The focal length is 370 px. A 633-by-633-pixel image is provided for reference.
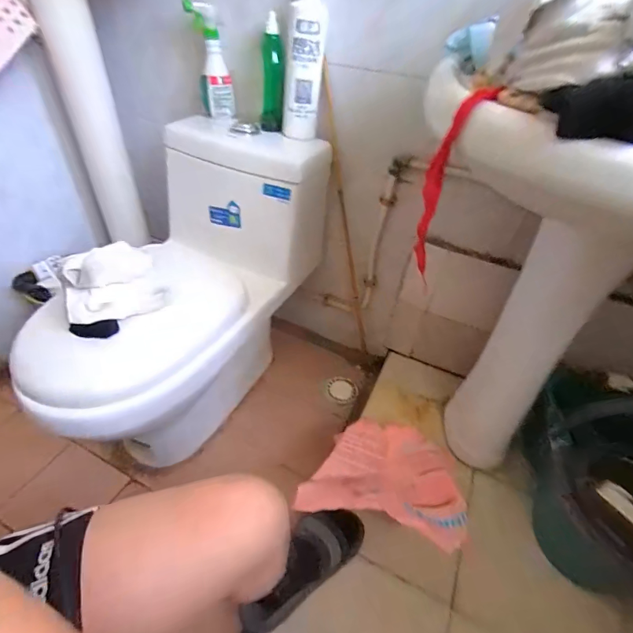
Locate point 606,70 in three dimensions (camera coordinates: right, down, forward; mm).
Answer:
(226, -192, 287)

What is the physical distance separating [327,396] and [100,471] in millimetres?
610

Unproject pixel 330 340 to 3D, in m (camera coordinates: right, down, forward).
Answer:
(0.047, 0.079, 1.207)

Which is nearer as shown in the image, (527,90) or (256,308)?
(527,90)

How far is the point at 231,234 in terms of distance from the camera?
859 millimetres

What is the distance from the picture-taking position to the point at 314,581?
0.67 metres

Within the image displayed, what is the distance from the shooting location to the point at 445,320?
0.99 metres

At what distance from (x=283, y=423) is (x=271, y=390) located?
11.6 cm

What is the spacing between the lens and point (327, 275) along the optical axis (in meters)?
1.09

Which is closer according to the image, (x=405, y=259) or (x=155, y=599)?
(x=155, y=599)

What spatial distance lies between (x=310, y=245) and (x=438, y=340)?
1.577ft

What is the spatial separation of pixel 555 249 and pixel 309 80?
561mm

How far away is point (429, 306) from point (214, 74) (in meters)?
0.77

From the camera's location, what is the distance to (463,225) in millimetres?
826

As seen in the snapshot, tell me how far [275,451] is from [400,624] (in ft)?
1.49

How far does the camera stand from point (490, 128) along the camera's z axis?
0.36 metres

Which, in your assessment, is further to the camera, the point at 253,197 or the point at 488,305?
the point at 488,305

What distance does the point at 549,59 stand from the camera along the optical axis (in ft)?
1.04

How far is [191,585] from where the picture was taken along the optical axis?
0.36m

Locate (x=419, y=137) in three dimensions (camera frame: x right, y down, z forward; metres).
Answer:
(0.213, -0.369, 0.758)

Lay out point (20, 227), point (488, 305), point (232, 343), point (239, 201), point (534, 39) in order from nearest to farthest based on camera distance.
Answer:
point (534, 39) < point (232, 343) < point (239, 201) < point (488, 305) < point (20, 227)

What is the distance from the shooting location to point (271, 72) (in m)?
0.79

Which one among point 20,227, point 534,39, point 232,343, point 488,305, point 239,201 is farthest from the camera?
point 20,227
